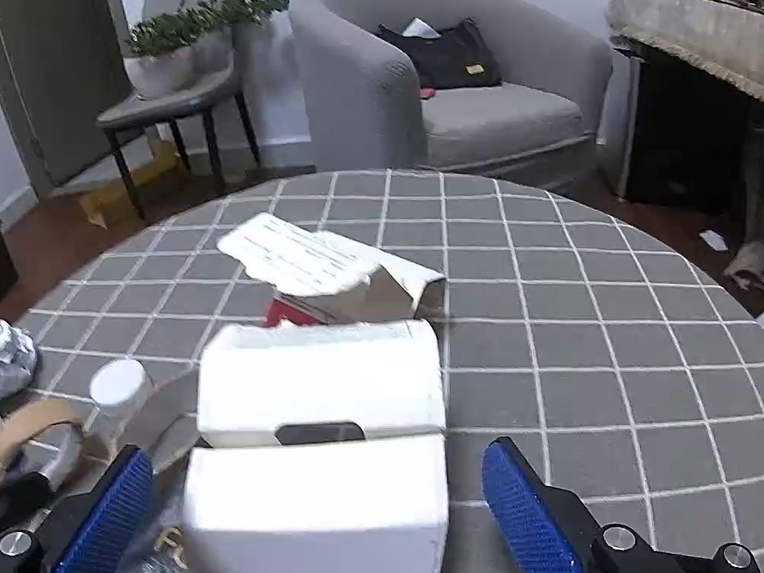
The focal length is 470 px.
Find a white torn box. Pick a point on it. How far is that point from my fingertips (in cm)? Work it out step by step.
Where the fingertips would meet: pixel (320, 444), depth: about 12.9 cm
White torn box: pixel (327, 275), depth: about 16.5 cm
Ahead = object depth - fingertip depth = 16.5 - 12.9 = 3.6 cm
Right of the fingertips: about 0.3 cm
Down from the fingertips: about -5.1 cm
Total distance = sqrt(ahead^2 + right^2 + down^2) = sqrt(3.6^2 + 0.3^2 + (-5.1)^2) = 6.2 cm
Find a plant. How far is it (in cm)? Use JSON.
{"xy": [167, 32], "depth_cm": 106.6}
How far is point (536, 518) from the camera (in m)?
0.083
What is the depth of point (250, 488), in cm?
12.2
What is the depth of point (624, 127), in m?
1.109
